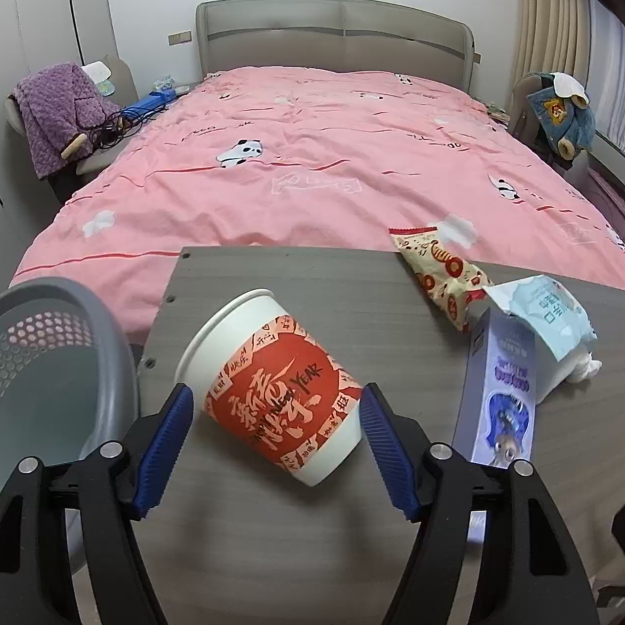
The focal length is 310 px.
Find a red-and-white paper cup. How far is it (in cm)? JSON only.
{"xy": [253, 369], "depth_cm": 12.0}
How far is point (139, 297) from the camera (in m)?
0.355
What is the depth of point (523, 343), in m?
0.153
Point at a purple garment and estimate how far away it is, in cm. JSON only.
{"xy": [58, 101], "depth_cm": 67.0}
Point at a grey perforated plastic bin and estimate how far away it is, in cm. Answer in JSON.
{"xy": [39, 378], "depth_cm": 27.5}
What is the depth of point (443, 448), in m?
0.072
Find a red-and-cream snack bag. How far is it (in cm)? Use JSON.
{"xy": [451, 282], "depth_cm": 18.5}
